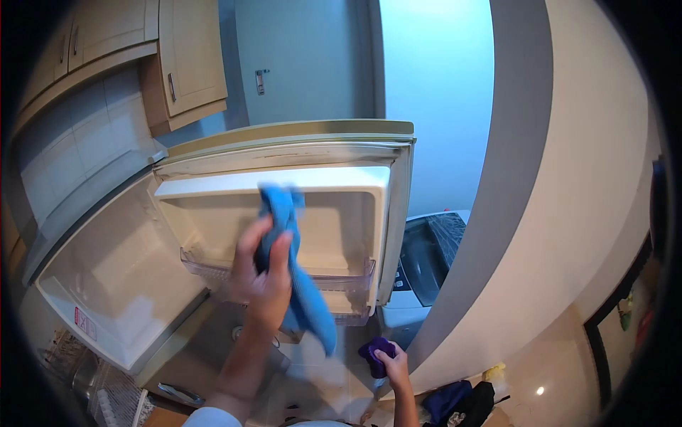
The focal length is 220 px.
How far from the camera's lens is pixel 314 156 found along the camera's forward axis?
316 millimetres

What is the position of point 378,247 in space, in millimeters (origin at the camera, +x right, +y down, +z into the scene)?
(68, 60, 336)

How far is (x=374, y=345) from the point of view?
0.438 metres

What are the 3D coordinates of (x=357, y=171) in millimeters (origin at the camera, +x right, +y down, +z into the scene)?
(31, -53, 298)

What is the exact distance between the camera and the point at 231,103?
1.035 metres

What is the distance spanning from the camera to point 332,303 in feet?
1.696

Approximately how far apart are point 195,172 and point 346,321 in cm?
46.5

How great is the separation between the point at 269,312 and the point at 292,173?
0.193 metres

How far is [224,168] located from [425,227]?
82.1 centimetres

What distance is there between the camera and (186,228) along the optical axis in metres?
0.413

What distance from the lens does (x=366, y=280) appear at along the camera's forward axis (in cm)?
36.2

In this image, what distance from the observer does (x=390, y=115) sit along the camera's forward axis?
0.817m

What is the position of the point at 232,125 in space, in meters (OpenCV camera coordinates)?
(-0.599, -0.495, 1.101)

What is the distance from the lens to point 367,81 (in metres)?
1.020

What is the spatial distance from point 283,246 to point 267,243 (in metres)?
0.016

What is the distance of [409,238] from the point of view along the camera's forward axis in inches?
34.73

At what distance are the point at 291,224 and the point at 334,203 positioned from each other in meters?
0.167

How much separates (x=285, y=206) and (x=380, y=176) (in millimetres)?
146
